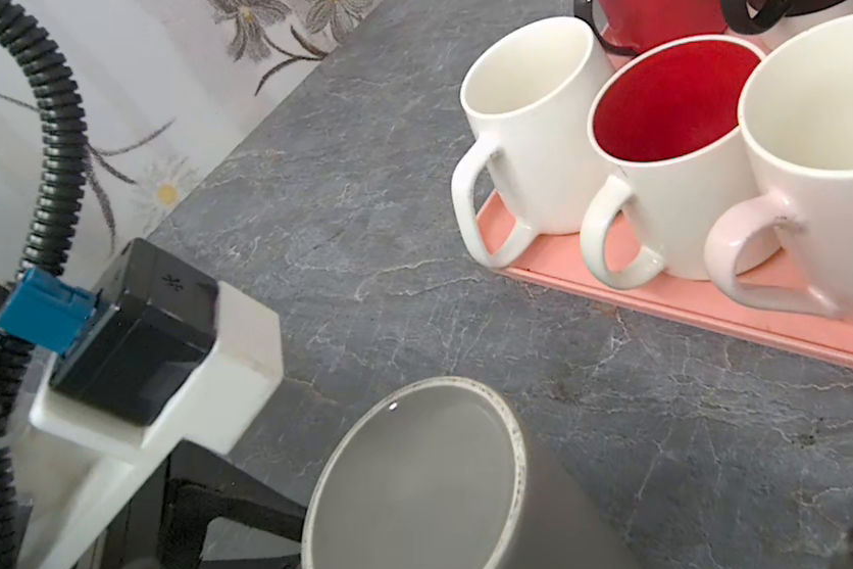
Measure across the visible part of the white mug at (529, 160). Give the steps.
Real size ≈ 12.5 cm
Edges: (524, 249), (538, 21)
Size in pixels = sqrt((538 - 524)^2 + (249 - 21)^2) = 228 px
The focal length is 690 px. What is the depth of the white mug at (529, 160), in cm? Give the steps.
Depth = focal length * real size / size in pixels = 690 * 12.5 / 228 = 37.8 cm
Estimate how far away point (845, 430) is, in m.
0.27
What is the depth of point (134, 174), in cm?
70.1
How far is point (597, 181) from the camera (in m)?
0.38
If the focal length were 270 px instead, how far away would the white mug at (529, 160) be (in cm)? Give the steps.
Depth = focal length * real size / size in pixels = 270 * 12.5 / 228 = 14.8 cm
